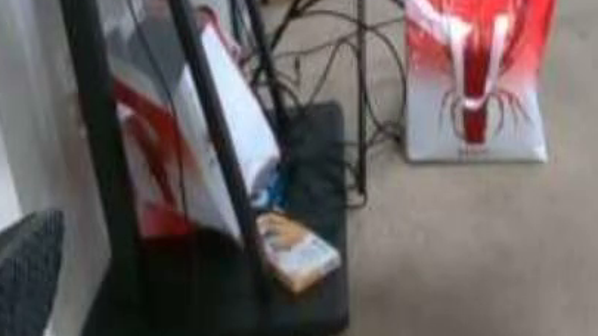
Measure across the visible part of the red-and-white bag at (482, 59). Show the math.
Real span: about 26.0 cm
Opposite edges: (407, 59), (541, 60)
Apparent span = sqrt((541 - 407)^2 + (60 - 59)^2) = 134 px
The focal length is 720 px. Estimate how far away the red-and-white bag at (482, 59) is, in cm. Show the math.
Distance from the camera = focal length * real span / apparent span = 720 * 26.0 / 134 = 139.7 cm
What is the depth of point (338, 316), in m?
1.06
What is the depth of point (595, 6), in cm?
212.9
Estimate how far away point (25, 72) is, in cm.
97.7
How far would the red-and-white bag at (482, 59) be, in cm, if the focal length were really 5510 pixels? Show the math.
Distance from the camera = focal length * real span / apparent span = 5510 * 26.0 / 134 = 1069.1 cm
